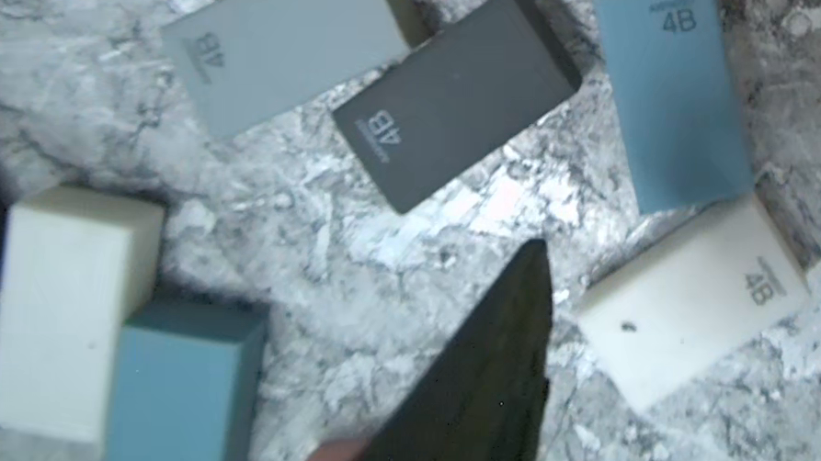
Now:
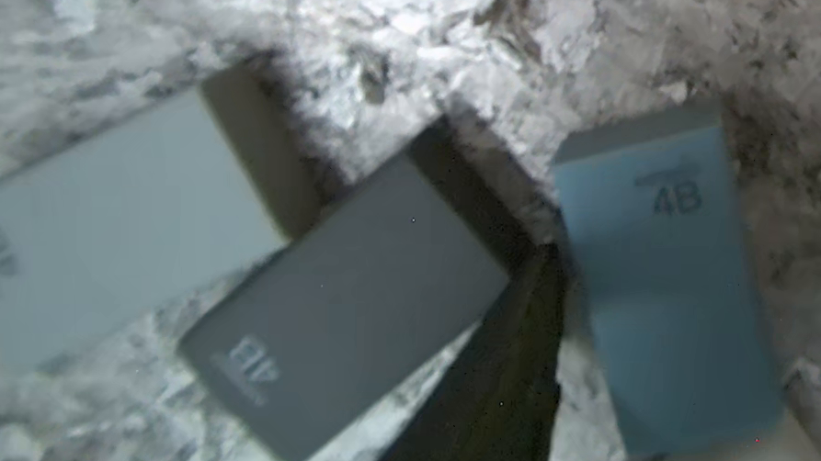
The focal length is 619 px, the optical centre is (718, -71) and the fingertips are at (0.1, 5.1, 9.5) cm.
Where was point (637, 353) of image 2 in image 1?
[650, 140]
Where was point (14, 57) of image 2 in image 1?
out of view
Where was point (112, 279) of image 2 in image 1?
[287, 72]
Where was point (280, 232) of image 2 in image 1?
[406, 42]
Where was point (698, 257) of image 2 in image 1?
[693, 66]
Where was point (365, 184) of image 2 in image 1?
[458, 22]
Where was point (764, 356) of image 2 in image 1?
[742, 151]
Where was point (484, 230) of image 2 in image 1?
[550, 47]
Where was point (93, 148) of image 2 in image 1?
out of view
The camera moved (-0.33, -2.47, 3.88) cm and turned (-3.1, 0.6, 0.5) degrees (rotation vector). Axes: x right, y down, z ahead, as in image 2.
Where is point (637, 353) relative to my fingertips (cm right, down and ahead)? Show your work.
In image 1: (650, 140)
Lens distortion: small
With the camera's turn undone = (650, 140) rotated by (3.1, -0.6, -0.5) degrees = (646, 104)
Parallax in y = 104 - 353 = -249 px
Pixels from centre = 104 - (-71) = 175 px
Depth = (focal length * move down - pixels from centre * move ahead) / parallax = (619 * (-2.47) - 175 * 3.88) / (-249) = (-1528.93 - 679) / (-249) = -2207.93 / (-249) = 8.9 cm
Right of the camera ≈ -1.2 cm
Down from the camera ≈ 5.7 cm
Offset = (right, down, depth) - fingertips = (-1.2, 5.7, 8.9) - (0.1, 5.1, 9.5) = (-1.3, 0.6, -0.6) cm
Between the fingers? yes
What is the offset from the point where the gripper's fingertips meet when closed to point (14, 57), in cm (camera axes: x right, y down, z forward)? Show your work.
In image 1: out of view, so can't triangulate
Depth ≈ 9.2 cm
Right of the camera = (x - centre x) * depth / focal length = (14 - 718) * 9.2 / 619 = -10.5 cm
Down from the camera = (y - centre y) * depth / focal length = (57 - (-71)) * 9.2 / 619 = 1.9 cm
Offset = (right, down, depth) - fingertips = (-10.5, 1.9, 9.2) - (0.1, 5.1, 9.5) = (-10.6, -3.2, -0.3) cm
Between the fingers? no
